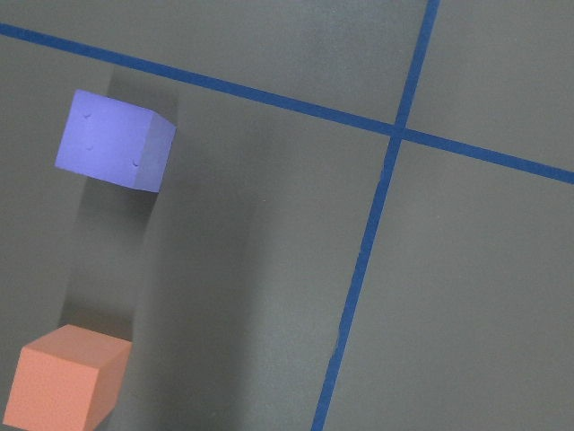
| estimated depth of point (184, 412) | 37.1 cm. |
| depth reading for point (256, 44) | 36.5 cm. |
| point (422, 37) camera distance | 36.2 cm. |
| measured depth of point (415, 39) | 36.3 cm. |
